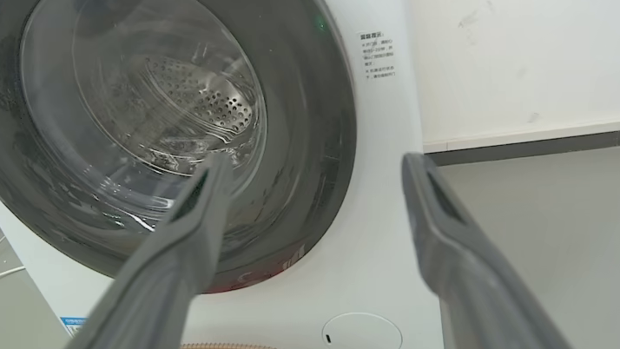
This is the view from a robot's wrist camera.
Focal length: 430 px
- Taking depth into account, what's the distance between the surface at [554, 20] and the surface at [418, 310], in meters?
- about 0.719 m
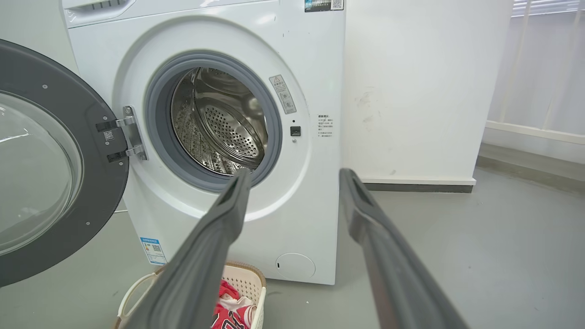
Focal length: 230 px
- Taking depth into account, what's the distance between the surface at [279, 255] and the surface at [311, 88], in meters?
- about 0.451 m
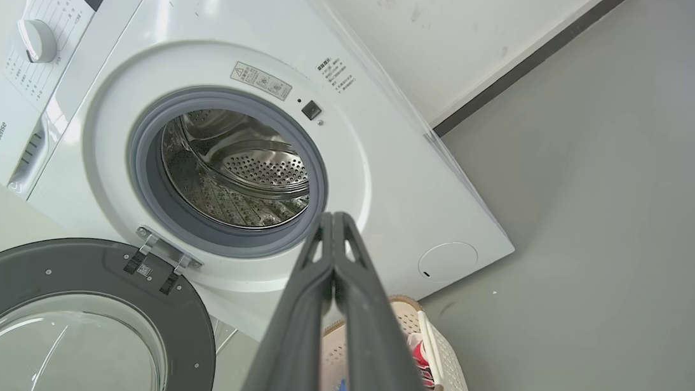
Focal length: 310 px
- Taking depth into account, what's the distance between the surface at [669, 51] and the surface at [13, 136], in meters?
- about 1.272 m
